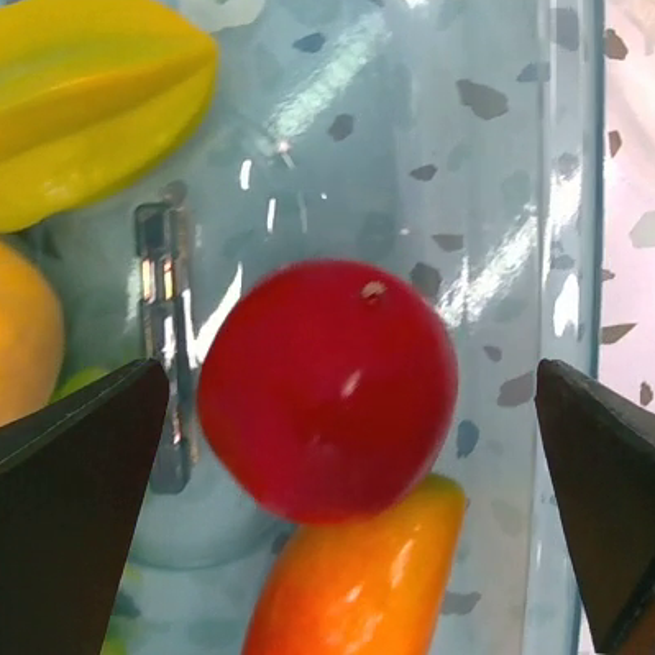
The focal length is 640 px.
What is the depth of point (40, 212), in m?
0.187
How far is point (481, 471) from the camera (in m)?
0.262
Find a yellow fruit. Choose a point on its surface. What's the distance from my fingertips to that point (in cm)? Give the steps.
Where the fingertips would meet: pixel (347, 372), depth: about 14.8 cm
Yellow fruit: pixel (53, 97), depth: about 16.5 cm
Forward = object depth - fingertip depth = 16.5 - 14.8 = 1.7 cm
Right of the fingertips: about -7.7 cm
Down from the fingertips: about -6.8 cm
Straight-line distance = sqrt(forward^2 + right^2 + down^2) = sqrt(1.7^2 + (-7.7)^2 + (-6.8)^2) = 10.4 cm
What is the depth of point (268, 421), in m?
0.176
